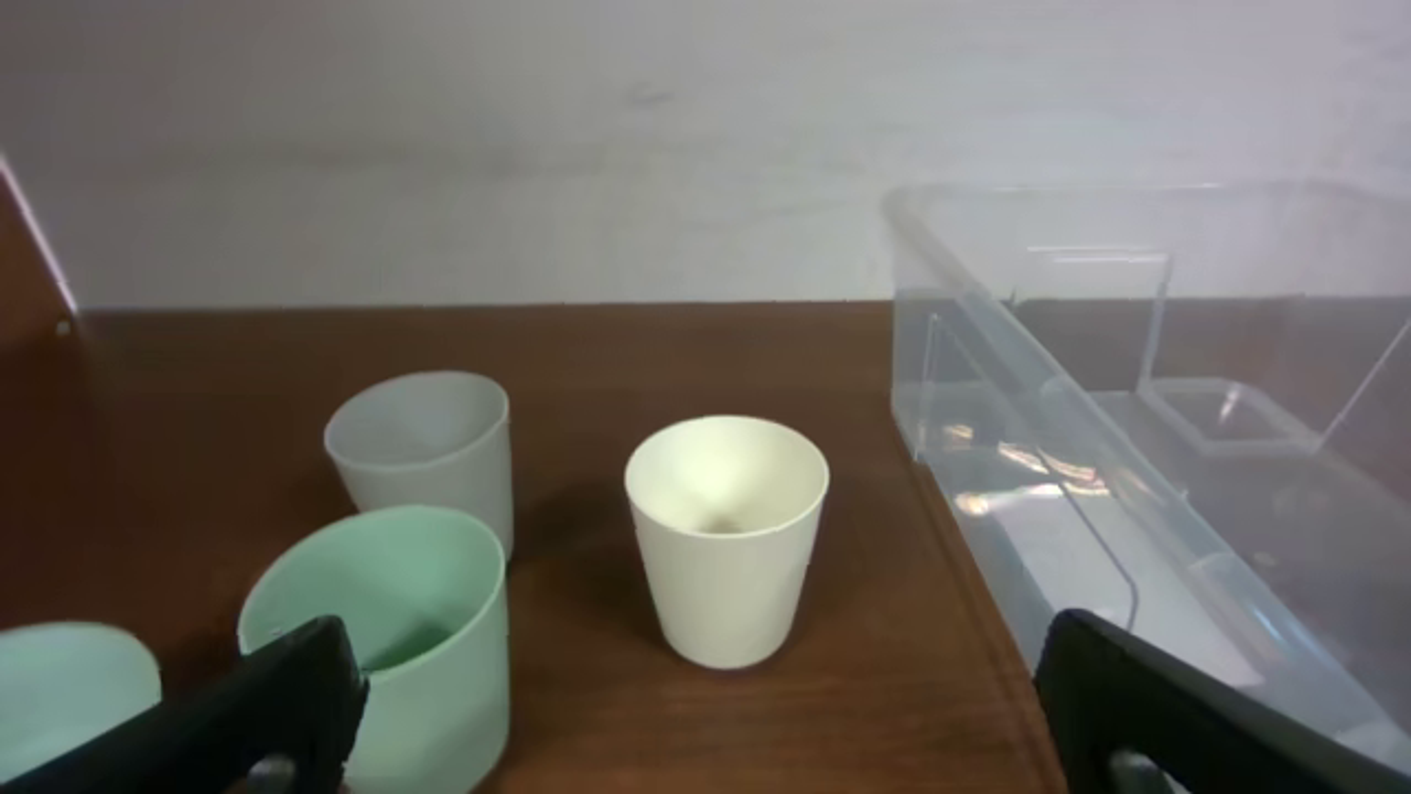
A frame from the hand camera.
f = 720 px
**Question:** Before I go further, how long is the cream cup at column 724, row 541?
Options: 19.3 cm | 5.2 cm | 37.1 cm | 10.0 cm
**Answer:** 10.0 cm

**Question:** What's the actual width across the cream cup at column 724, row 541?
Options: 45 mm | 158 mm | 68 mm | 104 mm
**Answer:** 68 mm

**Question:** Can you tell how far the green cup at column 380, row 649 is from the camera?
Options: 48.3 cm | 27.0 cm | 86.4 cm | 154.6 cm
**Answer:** 27.0 cm

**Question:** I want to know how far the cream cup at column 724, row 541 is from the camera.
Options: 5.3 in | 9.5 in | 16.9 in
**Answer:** 9.5 in

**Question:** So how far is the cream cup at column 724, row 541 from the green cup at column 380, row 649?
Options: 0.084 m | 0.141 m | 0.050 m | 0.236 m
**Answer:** 0.141 m

